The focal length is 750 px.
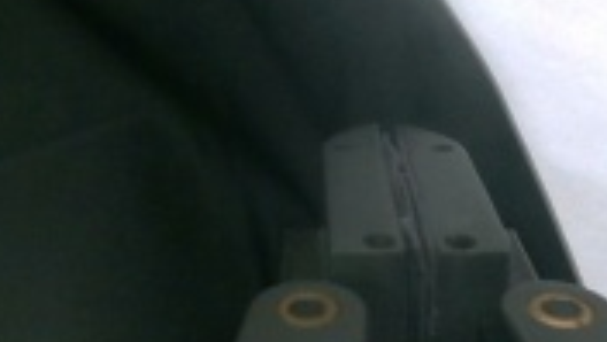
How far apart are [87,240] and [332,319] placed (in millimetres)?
90

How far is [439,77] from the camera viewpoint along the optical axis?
0.130m

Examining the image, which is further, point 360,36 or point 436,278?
point 360,36

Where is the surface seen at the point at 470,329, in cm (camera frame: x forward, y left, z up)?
(8.1, -1.8, -1.7)

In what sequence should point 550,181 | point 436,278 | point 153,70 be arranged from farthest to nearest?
point 153,70
point 550,181
point 436,278

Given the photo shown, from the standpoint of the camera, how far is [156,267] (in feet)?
0.474

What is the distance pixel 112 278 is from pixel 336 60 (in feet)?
0.193

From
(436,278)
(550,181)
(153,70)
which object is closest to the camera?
(436,278)

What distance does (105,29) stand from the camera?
160 millimetres

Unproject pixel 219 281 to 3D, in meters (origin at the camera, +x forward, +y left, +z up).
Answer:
(0.141, 0.016, -0.021)

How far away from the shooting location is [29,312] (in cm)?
14.0

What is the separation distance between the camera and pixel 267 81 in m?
0.145

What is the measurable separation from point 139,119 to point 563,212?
87 millimetres

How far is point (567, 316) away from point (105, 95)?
4.58 inches

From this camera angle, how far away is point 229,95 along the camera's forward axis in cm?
15.0

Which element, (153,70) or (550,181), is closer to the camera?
(550,181)

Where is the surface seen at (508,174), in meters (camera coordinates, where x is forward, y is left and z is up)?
(0.128, -0.035, -0.001)

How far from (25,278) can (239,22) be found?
64mm

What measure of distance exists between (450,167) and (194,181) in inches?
2.70

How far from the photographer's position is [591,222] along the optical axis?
5.05 inches

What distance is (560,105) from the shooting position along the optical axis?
0.137m

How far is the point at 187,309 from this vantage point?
0.459 feet
